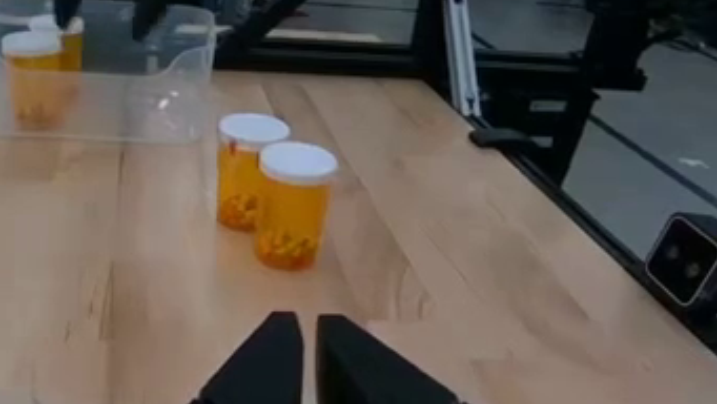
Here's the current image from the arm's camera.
Prompt: How much more remote from the camera is the spot at [99, 62] than the spot at [398, 377], in mm?
Response: 496 millimeters

Prompt: Can you tell if the spot at [127, 365] is more than 100 millimeters away from the camera?
Response: yep

Prompt: How distant is the spot at [99, 62] from the spot at [398, 377], in mm?
Response: 567 millimeters

Prompt: closer to camera: the spot at [682, 175] or the spot at [541, 255]?
Response: the spot at [541, 255]

Prompt: I need to know which of the spot at [680, 226] and the spot at [604, 135] is farther from the camera.
Response: the spot at [604, 135]

Prompt: Give an estimate of the distance between the spot at [680, 226] and the spot at [541, 255]. Measure in mm.
Response: 85 millimeters

Prompt: The spot at [682, 175] from the spot at [127, 365], distance, in mm?
Response: 2609 millimeters

